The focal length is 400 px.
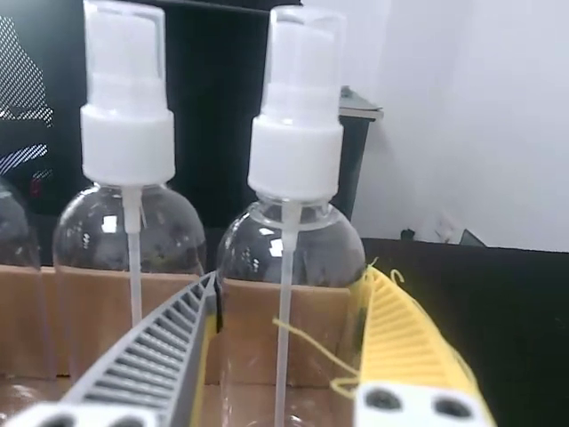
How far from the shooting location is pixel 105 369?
8.2 cm

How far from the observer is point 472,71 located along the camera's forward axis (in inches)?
43.61

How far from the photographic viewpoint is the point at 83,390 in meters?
0.08

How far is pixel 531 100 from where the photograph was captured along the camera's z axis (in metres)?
0.92

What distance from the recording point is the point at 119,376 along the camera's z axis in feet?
0.27

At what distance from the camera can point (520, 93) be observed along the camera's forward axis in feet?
3.11
